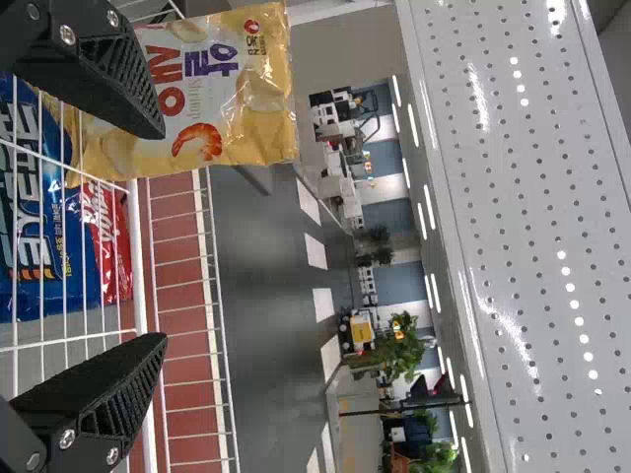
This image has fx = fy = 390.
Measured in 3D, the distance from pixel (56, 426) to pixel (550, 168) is 0.43 m.
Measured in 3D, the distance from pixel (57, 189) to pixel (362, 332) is 6.41 m.
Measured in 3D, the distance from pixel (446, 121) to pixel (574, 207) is 0.15 m.
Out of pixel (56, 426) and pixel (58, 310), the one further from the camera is pixel (58, 310).
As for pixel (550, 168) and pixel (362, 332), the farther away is pixel (362, 332).
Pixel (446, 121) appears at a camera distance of 0.41 m.
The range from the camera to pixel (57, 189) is 0.39 m.
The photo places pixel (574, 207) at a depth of 0.38 m.
